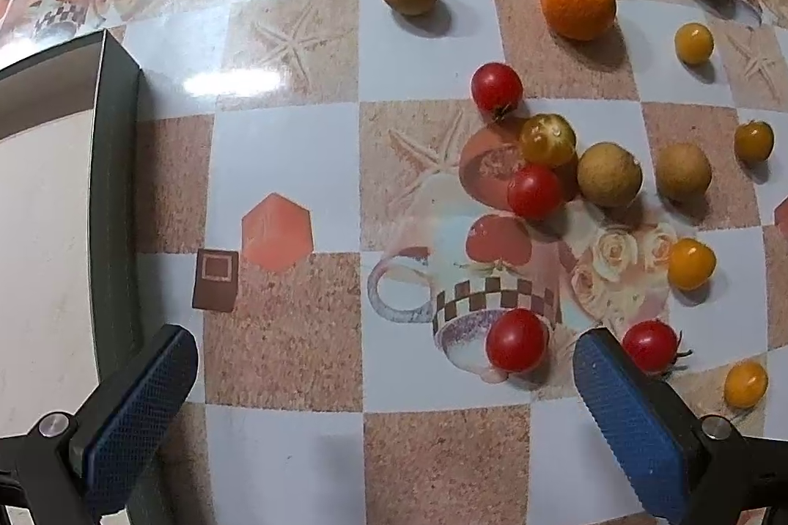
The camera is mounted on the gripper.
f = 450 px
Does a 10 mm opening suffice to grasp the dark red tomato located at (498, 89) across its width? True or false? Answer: false
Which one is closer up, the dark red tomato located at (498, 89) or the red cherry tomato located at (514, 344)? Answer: Pretty sure it's the red cherry tomato.
